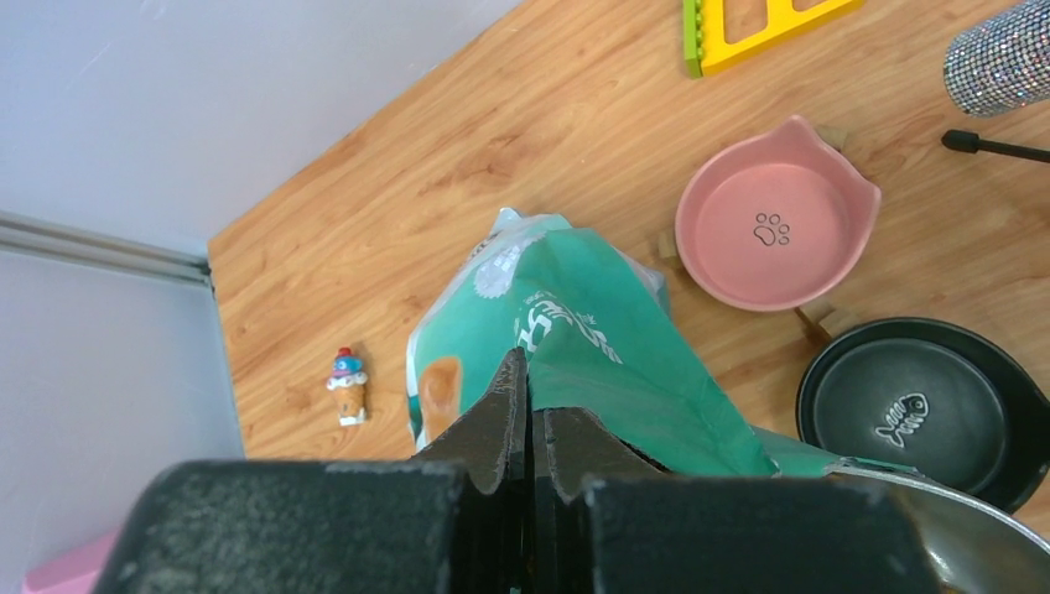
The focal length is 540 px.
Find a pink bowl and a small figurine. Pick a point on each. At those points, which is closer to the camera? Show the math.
Pink bowl: pixel (778, 207), depth ≈ 39.7 cm
Small figurine: pixel (348, 378), depth ≈ 54.1 cm
Compare the depths: 39.7 < 54.1
Closer: pink bowl
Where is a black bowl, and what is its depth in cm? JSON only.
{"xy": [916, 396], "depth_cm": 34.2}
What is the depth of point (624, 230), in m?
0.472
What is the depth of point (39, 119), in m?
0.491
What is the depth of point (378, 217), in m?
0.600
